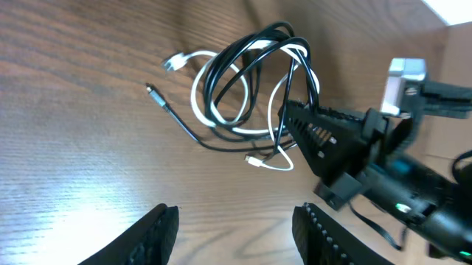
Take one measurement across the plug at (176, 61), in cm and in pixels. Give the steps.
Physical size ≈ 2.9 cm
Edges: (165, 69), (185, 56)
Apparent size = √((185 - 165)² + (69 - 56)²) = 24 px
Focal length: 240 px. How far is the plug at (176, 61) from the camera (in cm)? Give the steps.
Distance from the camera = focal length × physical size / apparent size = 240 × 2.9 / 24 = 29.0 cm
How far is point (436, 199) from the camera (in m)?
0.20
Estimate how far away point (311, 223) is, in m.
0.08
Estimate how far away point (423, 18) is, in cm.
63.4
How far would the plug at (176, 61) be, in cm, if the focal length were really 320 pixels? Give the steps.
Distance from the camera = focal length × physical size / apparent size = 320 × 2.9 / 24 = 38.7 cm
